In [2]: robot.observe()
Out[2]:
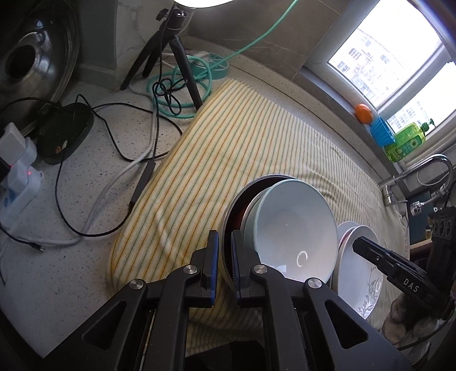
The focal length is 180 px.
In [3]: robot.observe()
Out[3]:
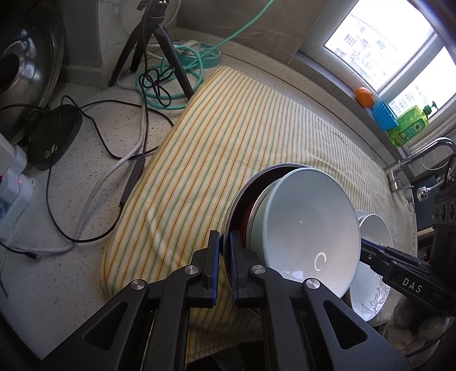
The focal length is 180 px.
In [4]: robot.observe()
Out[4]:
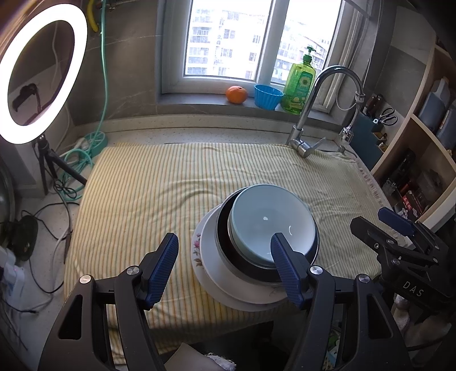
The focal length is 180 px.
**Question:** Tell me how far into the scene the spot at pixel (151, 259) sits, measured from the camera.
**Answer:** 3.3 in

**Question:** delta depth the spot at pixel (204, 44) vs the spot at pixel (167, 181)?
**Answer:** 4.4 in

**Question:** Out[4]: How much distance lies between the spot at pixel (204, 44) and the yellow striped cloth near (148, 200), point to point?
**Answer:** 22.7 in

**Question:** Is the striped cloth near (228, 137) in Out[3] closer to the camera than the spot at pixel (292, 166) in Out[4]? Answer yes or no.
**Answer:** yes

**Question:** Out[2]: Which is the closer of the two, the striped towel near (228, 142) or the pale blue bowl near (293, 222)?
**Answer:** the pale blue bowl

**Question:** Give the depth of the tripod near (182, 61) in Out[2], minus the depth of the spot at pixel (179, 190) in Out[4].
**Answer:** -5.5 in

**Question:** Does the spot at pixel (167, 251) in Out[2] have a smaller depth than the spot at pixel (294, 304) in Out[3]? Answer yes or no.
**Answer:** no

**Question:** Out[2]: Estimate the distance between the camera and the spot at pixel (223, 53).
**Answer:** 16.0 in

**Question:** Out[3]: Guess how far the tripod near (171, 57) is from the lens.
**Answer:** 7.8 in

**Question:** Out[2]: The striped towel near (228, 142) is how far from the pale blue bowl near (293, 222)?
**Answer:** 6.4 in

